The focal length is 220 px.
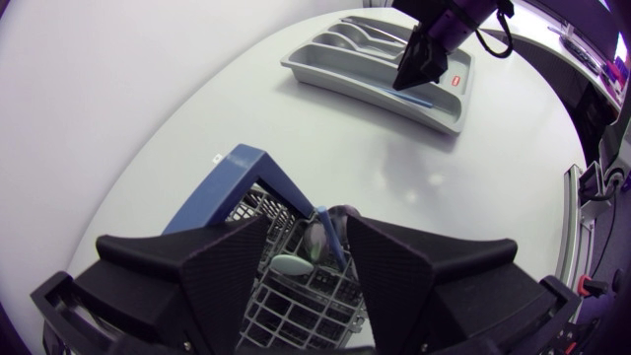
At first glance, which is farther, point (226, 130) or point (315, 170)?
point (226, 130)

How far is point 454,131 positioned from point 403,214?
0.564ft

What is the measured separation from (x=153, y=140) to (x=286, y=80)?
1.279 feet

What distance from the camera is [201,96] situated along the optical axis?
54.8 cm

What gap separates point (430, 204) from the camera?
292 millimetres

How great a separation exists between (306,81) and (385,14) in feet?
1.606

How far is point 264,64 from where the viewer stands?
0.564m

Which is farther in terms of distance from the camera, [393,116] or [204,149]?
[204,149]

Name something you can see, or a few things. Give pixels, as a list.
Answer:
- blue handle [235,179]

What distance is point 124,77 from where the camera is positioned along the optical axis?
0.414 m

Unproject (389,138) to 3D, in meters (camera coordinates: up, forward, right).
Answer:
(0.039, 0.367, 0.145)

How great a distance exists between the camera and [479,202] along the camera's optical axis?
26.9cm

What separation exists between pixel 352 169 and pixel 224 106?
0.340 metres

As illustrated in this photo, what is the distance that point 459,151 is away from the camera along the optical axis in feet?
1.078

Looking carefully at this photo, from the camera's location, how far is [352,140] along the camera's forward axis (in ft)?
1.241

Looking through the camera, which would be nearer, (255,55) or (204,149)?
(204,149)

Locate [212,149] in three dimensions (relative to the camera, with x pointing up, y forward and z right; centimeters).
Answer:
(2.4, 43.1, -19.2)

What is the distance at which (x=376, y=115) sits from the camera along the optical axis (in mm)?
398
